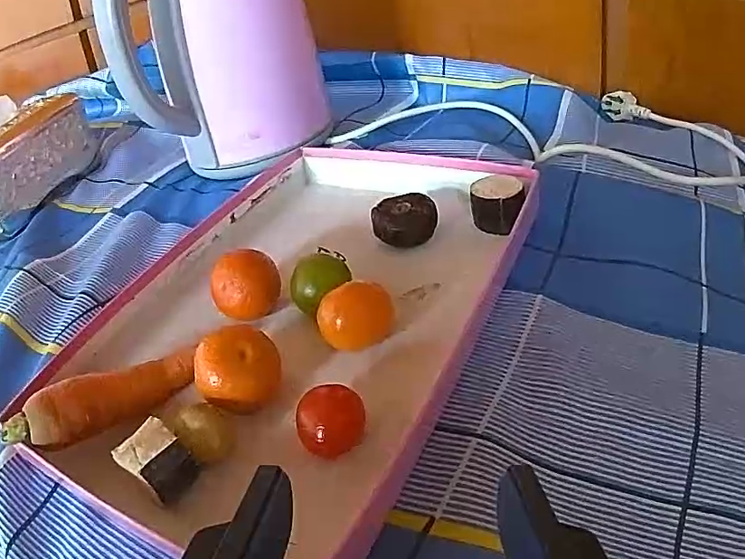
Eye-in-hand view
The red tomato less wide than 50 mm?
Answer: Yes.
What depth does the camera see the red tomato at?
Answer: 221 mm.
How far from the camera would you say the pink kettle is?
Answer: 413 mm.
